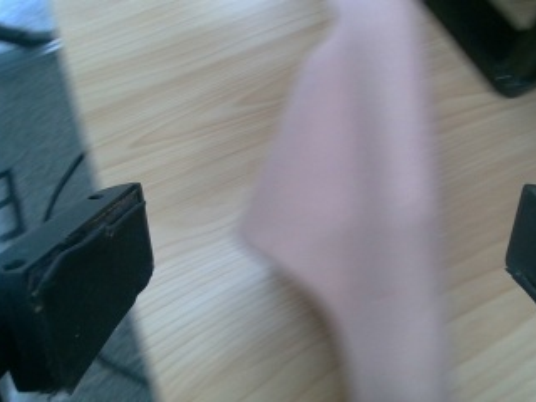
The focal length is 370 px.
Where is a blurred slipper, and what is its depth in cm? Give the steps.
Pixel: (362, 218)
Endpoints: (247, 210), (436, 198)
Apparent size = sqrt((436 - 247)**2 + (210 - 198)**2) = 189 px
True size ~ 11.3 cm
Distance from the camera = focal length * true size / apparent size = 370 * 11.3 / 189 = 22.1 cm
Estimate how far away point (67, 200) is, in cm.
97.2
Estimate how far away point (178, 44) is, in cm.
26.6
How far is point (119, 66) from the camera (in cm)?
26.1
